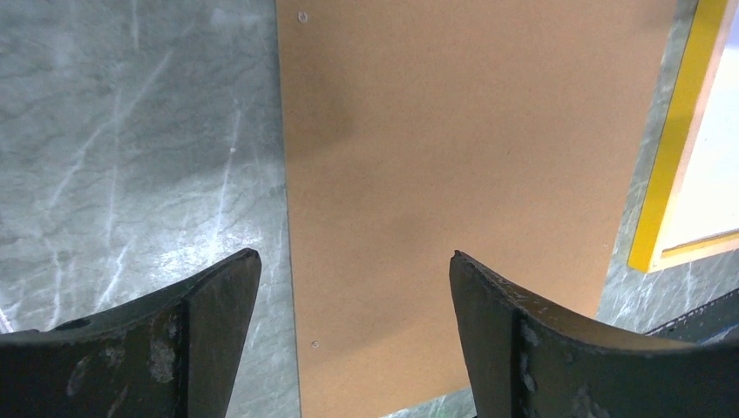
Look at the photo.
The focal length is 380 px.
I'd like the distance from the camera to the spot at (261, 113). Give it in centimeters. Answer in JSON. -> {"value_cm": 20.1}
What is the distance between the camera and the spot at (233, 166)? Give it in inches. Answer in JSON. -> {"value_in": 8.1}
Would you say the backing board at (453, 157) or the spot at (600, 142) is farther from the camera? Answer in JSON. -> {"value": "spot at (600, 142)"}
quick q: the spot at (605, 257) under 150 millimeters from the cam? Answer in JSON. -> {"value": false}
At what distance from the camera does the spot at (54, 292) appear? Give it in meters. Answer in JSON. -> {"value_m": 0.191}
